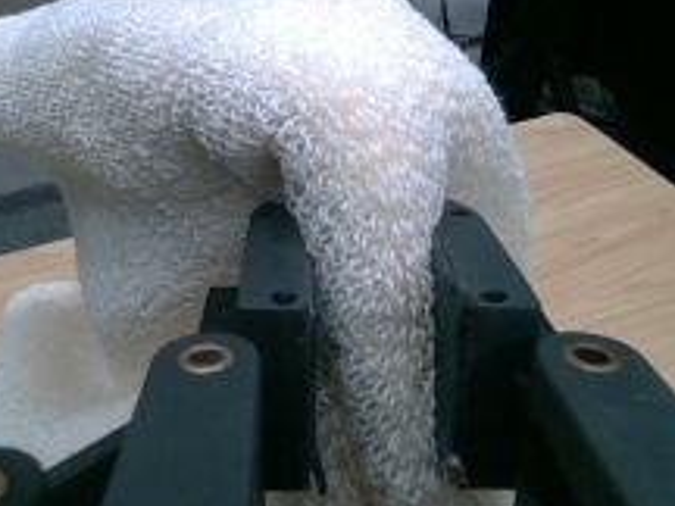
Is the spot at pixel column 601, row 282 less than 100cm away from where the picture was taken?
yep
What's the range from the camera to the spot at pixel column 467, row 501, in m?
0.094m
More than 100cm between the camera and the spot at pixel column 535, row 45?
yep
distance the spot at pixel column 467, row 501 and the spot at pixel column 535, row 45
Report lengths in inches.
64.1in
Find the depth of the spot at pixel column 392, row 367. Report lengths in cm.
9.0cm
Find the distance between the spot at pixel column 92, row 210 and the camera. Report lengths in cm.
14.0cm
